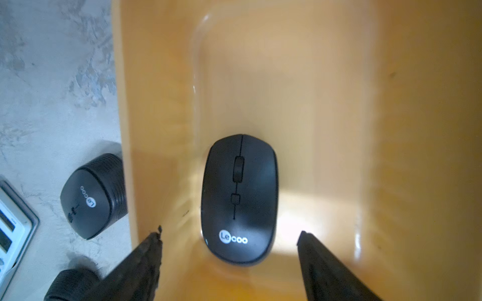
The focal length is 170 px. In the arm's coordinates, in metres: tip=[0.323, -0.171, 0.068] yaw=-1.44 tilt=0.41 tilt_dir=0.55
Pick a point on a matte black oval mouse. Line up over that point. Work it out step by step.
Matte black oval mouse: at (238, 198)
Where the gripper would land: (240, 219)
Gap right in the picture ≈ -0.001 m
Gap up in the picture ≈ 0.013 m
Picture right, in the arm's axes = (cos(yaw), sin(yaw)) = (cos(-1.44), sin(-1.44)) = (0.130, -0.991)
Picture up, in the arm's axes = (-sin(yaw), cos(yaw)) = (0.991, 0.130)
Move = gap right * picture right + gap up * picture up = -0.001 * (0.130, -0.991) + 0.013 * (0.991, 0.130) = (0.013, 0.003) m
Target = tip + move = (0.323, -0.171) + (0.013, 0.003) = (0.336, -0.168) m
Distance to move = sqrt(0.013^2 + 0.003^2) = 0.013 m
Lined up before moving (within 0.02 m)? 0.013 < 0.02, so yes
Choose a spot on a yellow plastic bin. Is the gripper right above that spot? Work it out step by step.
Yellow plastic bin: at (339, 104)
Where the gripper would land: (240, 219)
Gap right in the picture ≈ 0.068 m
Gap up in the picture ≈ 0.075 m
Picture right, in the arm's axes = (cos(yaw), sin(yaw)) = (cos(-1.44), sin(-1.44)) = (0.130, -0.991)
Picture up, in the arm's axes = (-sin(yaw), cos(yaw)) = (0.991, 0.130)
Move = gap right * picture right + gap up * picture up = 0.068 * (0.130, -0.991) + 0.075 * (0.991, 0.130) = (0.083, -0.058) m
Target = tip + move = (0.323, -0.171) + (0.083, -0.058) = (0.406, -0.229) m
Distance to move = sqrt(0.083^2 + (-0.058)^2) = 0.101 m
Lined up (within 0.02 m)? 0.101 >= 0.02, so no
